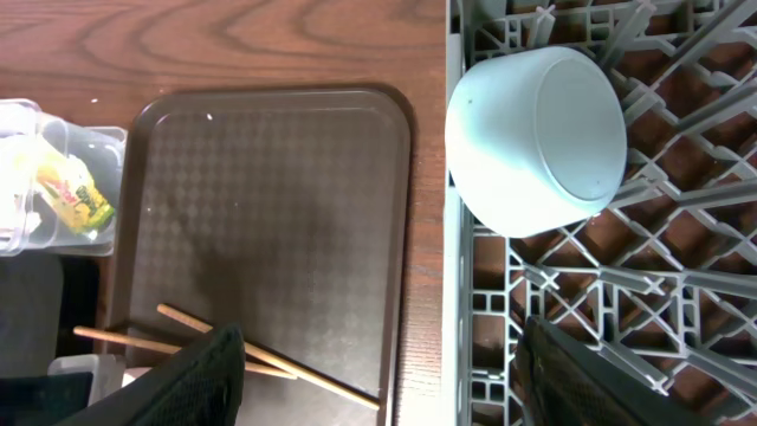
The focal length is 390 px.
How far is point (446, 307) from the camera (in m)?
0.225
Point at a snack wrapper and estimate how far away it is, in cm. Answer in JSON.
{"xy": [72, 188], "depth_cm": 41.5}
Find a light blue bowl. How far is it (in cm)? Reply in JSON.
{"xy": [538, 135], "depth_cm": 19.9}
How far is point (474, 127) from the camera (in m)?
0.214
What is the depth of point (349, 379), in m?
0.333
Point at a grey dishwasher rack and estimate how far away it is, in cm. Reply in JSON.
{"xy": [615, 309], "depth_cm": 27.2}
